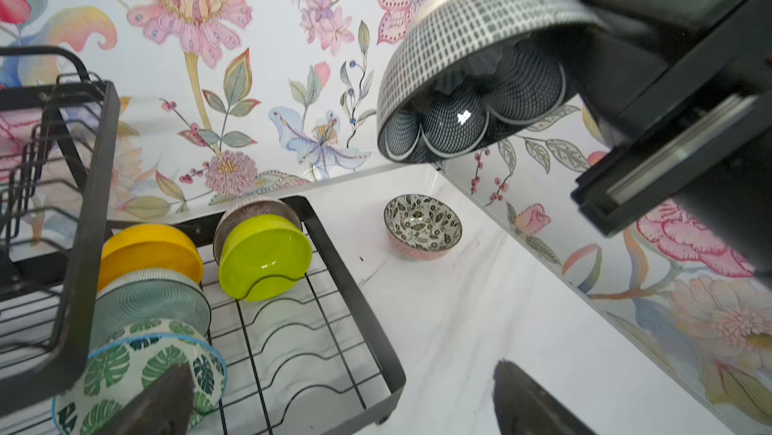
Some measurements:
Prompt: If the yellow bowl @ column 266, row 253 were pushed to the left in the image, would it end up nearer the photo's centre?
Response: no

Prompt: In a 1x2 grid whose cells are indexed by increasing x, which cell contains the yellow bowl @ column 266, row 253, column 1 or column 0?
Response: column 0

